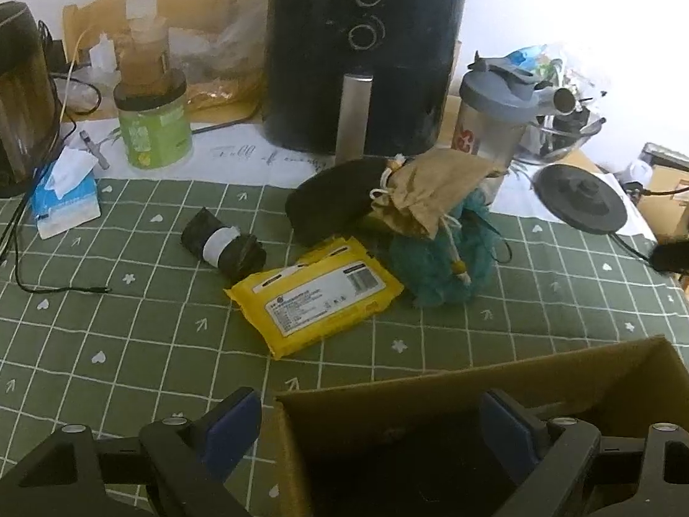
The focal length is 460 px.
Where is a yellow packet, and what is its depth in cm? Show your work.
Location: (335, 287)
Edge pixels: (300, 258), (334, 333)
Span in pixels = √((334 - 300)² + (333 - 258)²) = 82 px
Actual span ≈ 7.8 cm
Distance = focal length × actual span / span in pixels = 460 × 7.8 / 82 = 43.8 cm
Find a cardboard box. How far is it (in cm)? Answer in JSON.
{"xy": [631, 385], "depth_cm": 28.7}
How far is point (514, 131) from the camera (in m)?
0.467
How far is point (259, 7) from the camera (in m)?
0.679
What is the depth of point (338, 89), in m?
0.499
